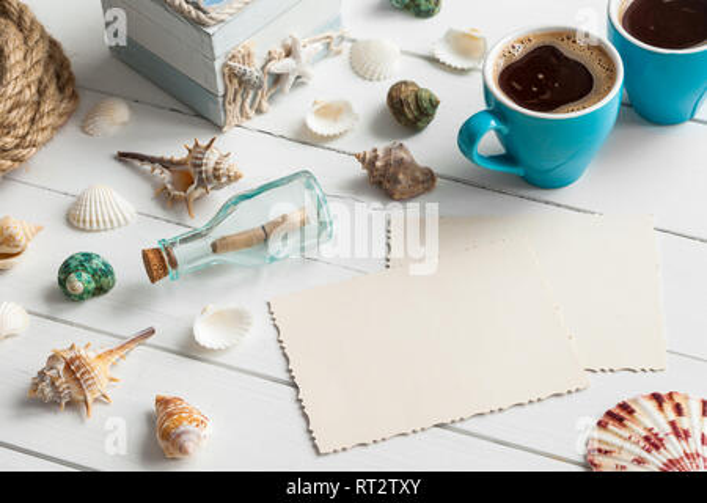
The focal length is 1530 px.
Prompt: Measure longest side of the brown striped seashell located at 189,172. Reply in plain English.
Response: Around 7.7 cm, longest side.

Prompt: What would you say the width of the brown striped seashell located at 189,172 is? Reply in plain English.
Response: 4.5 cm

Prompt: teleop here, will the blue ceramic coffee cup located at 541,129 fit between the pads at 4 cm open? (Y/N)
Response: N

Prompt: Estimate the physical length of the spiral conch shell located at 80,373 from the picture. Reply in plain English.
Response: I'd put the spiral conch shell located at 80,373 at 7.8 cm.

Prompt: The spiral conch shell located at 80,373 — how wide is it in reality? Reply in plain English.
Response: About 4.0 cm.

